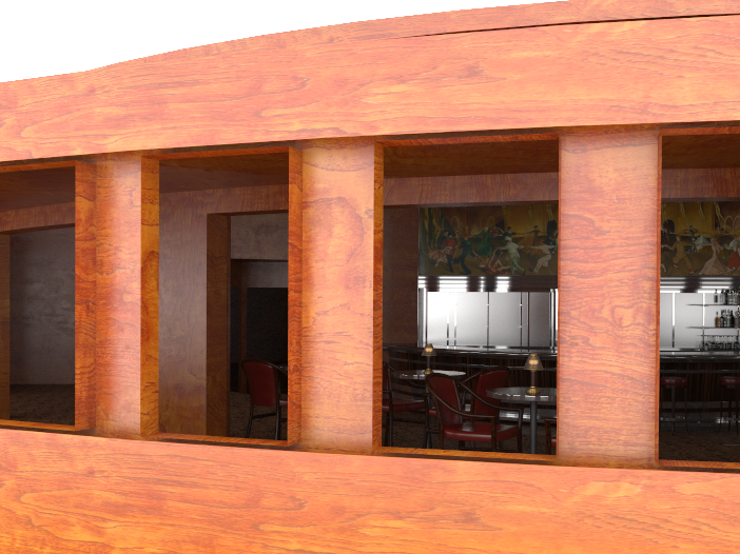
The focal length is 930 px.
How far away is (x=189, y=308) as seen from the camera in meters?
7.89

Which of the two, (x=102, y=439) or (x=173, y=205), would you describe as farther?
(x=173, y=205)

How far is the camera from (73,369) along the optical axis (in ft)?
48.9

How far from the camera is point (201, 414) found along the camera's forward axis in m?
7.78

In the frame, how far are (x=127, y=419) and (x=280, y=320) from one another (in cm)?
2384

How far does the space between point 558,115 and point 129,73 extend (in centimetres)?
217

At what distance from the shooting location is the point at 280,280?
54.4 ft

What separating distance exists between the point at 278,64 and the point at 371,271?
107 centimetres

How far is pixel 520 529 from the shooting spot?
405 cm

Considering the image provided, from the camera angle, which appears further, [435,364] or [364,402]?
[435,364]

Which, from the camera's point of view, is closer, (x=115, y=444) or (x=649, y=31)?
(x=649, y=31)

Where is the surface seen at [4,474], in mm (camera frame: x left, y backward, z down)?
(2002, -5054, 1083)

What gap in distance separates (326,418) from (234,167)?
8.52 ft

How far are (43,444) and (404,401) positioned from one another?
12.6 feet

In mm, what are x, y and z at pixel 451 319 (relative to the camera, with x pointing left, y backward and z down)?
(-1427, -16343, 749)

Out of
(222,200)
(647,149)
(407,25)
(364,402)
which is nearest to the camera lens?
(647,149)

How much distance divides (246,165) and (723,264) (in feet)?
37.8

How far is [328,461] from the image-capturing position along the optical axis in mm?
4306

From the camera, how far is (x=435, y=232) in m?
16.2

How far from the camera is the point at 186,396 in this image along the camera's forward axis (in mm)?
7877

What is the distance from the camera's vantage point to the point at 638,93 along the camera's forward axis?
158 inches

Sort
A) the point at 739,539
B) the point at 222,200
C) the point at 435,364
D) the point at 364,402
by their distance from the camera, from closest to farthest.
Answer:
the point at 739,539 < the point at 364,402 < the point at 222,200 < the point at 435,364

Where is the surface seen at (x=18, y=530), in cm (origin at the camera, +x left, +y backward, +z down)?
(191, -500, 138)
